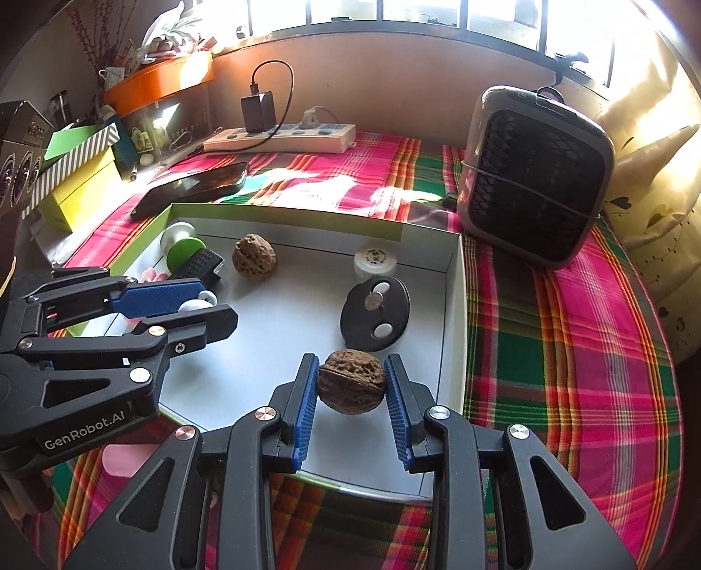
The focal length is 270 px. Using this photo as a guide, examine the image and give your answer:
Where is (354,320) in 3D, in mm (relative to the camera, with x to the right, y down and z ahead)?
(3, 14, 144)

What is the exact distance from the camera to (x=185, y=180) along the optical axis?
288mm

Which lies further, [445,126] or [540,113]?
[445,126]

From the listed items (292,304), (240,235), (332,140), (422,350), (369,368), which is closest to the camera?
(369,368)

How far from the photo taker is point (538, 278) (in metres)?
0.182

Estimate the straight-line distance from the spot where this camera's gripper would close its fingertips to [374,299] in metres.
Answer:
0.038

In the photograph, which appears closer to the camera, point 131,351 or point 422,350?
point 131,351

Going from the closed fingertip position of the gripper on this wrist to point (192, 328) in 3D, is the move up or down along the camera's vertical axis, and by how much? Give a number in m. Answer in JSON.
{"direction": "up", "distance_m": 0.021}

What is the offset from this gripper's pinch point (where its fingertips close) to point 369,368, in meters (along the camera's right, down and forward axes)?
(0.008, -0.006, -0.019)

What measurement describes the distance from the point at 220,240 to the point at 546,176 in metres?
0.260

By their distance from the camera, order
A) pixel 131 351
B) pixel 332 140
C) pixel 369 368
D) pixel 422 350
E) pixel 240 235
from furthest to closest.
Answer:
pixel 332 140 → pixel 240 235 → pixel 422 350 → pixel 369 368 → pixel 131 351

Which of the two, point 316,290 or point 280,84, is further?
point 280,84

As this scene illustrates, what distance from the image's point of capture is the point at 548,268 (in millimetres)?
178

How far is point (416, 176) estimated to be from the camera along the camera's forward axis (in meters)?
0.290

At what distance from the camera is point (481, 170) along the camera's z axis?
0.534ft

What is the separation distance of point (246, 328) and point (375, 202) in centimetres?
16.5

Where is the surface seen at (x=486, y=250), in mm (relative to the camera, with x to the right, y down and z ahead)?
(114, -37, 201)

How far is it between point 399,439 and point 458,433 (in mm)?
21

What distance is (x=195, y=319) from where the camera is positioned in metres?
0.110

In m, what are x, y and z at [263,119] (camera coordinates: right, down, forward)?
(-0.131, -0.271, 0.340)

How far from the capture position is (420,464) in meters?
0.066

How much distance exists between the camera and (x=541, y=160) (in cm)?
13.1

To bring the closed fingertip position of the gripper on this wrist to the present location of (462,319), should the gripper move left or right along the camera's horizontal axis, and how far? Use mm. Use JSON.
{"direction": "right", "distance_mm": 52}

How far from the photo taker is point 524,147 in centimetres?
13.4

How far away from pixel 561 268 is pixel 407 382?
17.8 cm

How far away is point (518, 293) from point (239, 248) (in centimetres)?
19.9

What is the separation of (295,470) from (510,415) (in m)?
0.117
